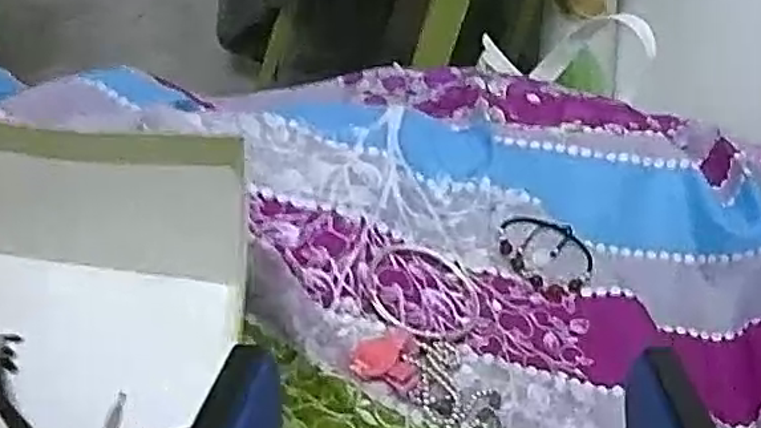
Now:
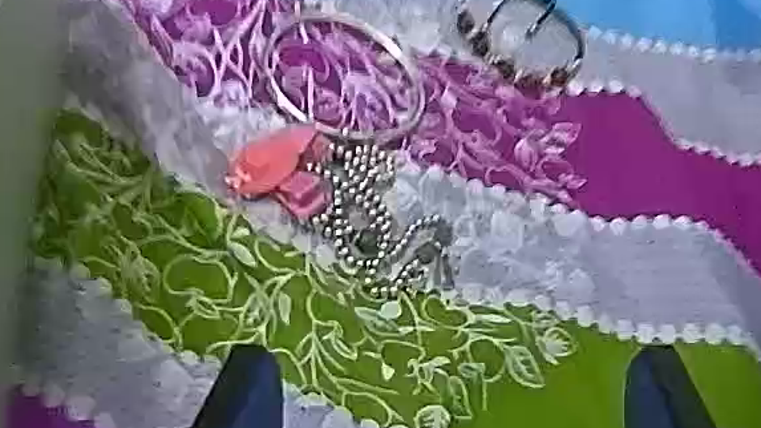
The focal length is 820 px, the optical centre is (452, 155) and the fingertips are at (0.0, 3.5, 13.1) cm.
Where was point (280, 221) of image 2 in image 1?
[387, 394]
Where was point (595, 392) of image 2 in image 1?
out of view
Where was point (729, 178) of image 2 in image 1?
[703, 351]
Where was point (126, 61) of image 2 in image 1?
[280, 288]
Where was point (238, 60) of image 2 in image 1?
[350, 282]
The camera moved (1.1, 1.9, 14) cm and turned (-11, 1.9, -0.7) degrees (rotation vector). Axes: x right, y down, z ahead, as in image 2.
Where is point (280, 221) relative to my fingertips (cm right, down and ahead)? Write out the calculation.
Same point in image 1: (387, 394)
Lens distortion: small
Without the rotation = (387, 394) rotated by (11, -1.9, 0.7) degrees = (360, 230)
Parallax in x = 360 - 280 = 80 px
Pixels from centre = 360 - 452 = -92 px
Depth = (focal length * move right - pixels from centre * move ahead) / parallax = (820 * 1.1 - (-92) * 14) / 80 = (902 - (-1288)) / 80 = 2190 / 80 = 27.4 cm
Right of the camera ≈ -5.9 cm
Down from the camera ≈ 2.3 cm
Offset = (right, down, depth) - fingertips = (-5.9, 2.3, 27.4) - (0.0, 3.5, 13.1) = (-5.9, -1.2, 14.3) cm
Would the fingertips close on that exact spot? no
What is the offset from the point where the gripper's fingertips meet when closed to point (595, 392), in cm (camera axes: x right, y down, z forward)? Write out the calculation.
Same point in image 1: out of view, so can't triangulate
Depth ≈ 27.4 cm
Right of the camera ≈ 5.0 cm
Down from the camera ≈ 8.3 cm
Offset = (right, down, depth) - fingertips = (5.0, 8.3, 27.4) - (0.0, 3.5, 13.1) = (5.0, 4.8, 14.3) cm
Would the fingertips close on that exact spot? no
